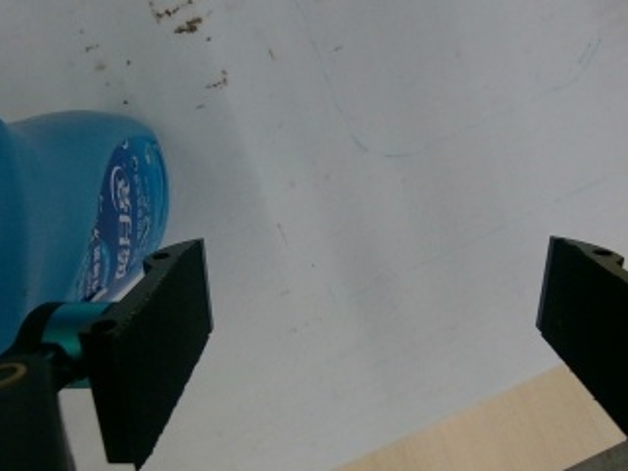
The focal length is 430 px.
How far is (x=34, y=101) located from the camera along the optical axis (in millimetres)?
245

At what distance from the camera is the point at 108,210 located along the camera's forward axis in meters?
0.170

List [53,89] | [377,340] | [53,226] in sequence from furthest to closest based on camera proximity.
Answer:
[377,340] → [53,89] → [53,226]

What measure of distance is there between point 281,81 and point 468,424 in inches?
11.16

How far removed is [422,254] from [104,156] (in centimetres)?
20.0

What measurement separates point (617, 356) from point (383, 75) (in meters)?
0.219

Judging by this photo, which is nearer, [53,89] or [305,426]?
[53,89]

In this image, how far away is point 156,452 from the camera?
0.302 meters

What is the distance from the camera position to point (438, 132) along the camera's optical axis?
0.270 m

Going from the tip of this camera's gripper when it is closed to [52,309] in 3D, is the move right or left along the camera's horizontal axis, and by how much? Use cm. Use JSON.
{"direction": "left", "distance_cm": 6.0}

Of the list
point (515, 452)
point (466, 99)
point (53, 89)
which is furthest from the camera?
point (515, 452)

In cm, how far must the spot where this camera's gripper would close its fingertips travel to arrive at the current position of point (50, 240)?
8.9

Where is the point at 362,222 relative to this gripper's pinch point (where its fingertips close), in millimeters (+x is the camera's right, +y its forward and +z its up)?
(19, 166, 15)

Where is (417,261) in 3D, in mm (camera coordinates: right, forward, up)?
(71, 288, -18)

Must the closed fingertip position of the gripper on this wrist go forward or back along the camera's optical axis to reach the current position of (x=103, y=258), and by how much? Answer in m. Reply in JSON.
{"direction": "forward", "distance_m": 0.055}

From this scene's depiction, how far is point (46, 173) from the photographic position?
12.8 centimetres

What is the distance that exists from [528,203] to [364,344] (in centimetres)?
15.0

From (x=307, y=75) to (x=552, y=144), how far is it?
0.553 feet

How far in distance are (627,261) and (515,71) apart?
0.165m

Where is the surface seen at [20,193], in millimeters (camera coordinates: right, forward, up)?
(-74, 110, 11)

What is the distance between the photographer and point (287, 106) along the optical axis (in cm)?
25.8

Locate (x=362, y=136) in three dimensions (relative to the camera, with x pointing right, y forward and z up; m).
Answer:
(0.030, 0.266, 0.062)

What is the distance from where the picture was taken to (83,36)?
0.785ft

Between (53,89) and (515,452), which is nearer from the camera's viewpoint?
(53,89)

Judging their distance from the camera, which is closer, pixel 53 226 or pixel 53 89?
pixel 53 226

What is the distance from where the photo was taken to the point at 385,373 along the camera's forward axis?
30.6 centimetres

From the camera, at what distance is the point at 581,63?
0.268m
